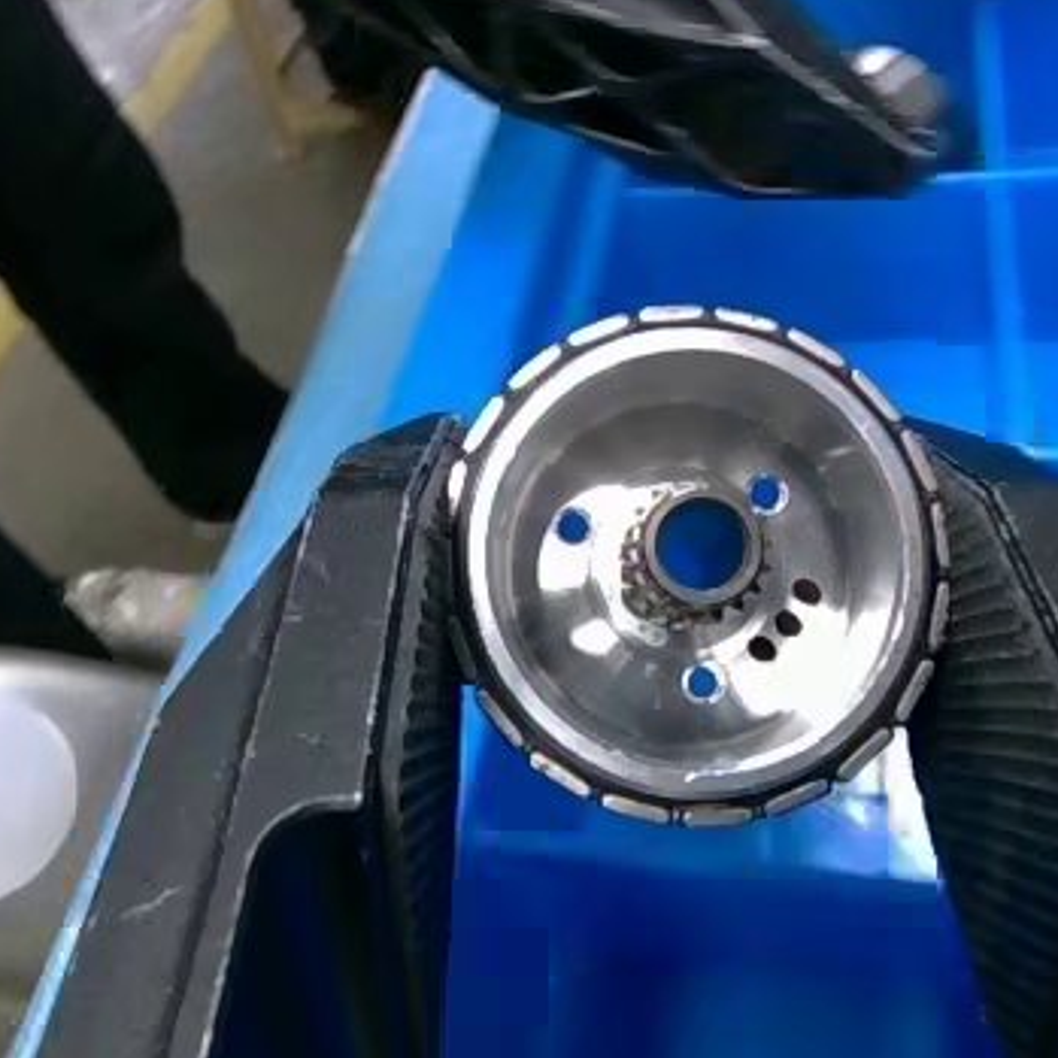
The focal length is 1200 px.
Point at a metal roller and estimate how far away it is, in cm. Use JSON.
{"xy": [701, 525], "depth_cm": 8.7}
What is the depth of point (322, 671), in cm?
6.7
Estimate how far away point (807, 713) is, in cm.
7.9
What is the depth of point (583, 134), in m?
0.117
